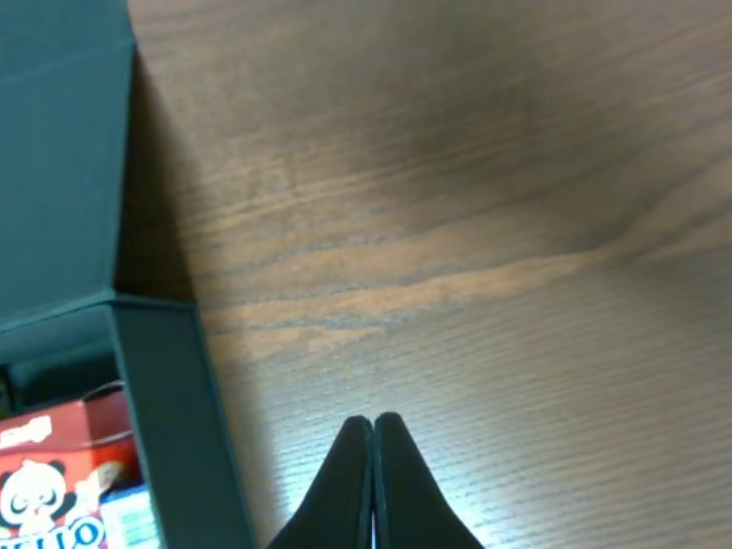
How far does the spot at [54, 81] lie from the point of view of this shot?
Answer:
28.8 cm
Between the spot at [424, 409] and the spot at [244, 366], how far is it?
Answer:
10.0 cm
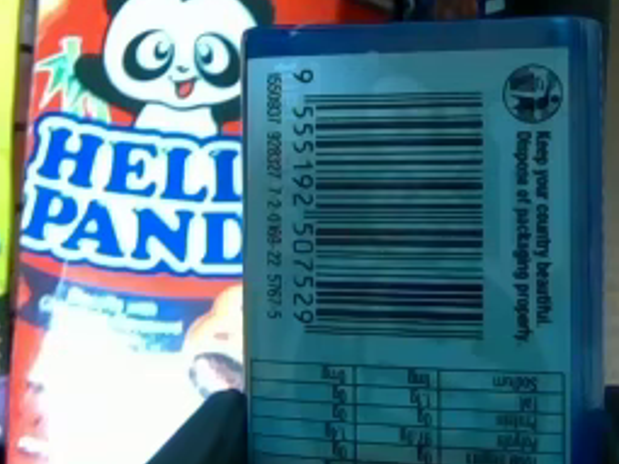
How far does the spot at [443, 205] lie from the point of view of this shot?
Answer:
7.6 cm
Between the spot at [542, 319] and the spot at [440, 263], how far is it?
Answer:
1.1 cm
